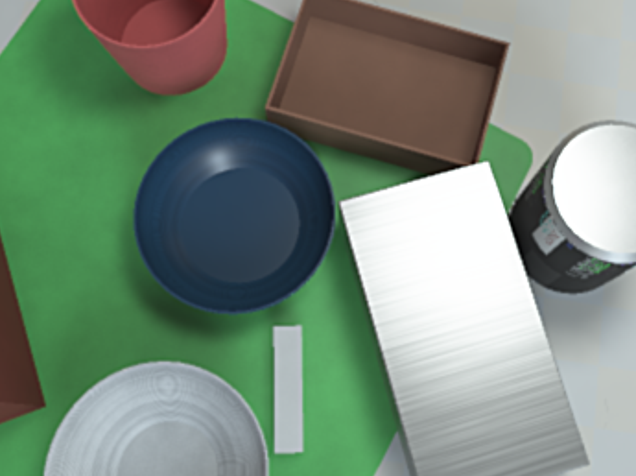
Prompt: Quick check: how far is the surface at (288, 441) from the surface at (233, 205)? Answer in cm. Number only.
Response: 14

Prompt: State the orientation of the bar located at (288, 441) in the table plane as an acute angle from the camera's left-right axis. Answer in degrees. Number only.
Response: 89

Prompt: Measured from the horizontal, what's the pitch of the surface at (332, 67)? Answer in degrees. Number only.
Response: 0

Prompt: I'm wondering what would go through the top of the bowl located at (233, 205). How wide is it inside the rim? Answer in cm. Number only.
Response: 11

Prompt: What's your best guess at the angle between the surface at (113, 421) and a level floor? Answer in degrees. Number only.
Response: 44

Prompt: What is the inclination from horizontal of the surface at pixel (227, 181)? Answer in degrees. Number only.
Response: 0

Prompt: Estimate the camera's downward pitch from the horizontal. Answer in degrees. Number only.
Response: 78

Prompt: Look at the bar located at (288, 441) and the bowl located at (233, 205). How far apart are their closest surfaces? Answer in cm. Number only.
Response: 2

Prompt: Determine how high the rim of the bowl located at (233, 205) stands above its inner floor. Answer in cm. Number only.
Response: 3

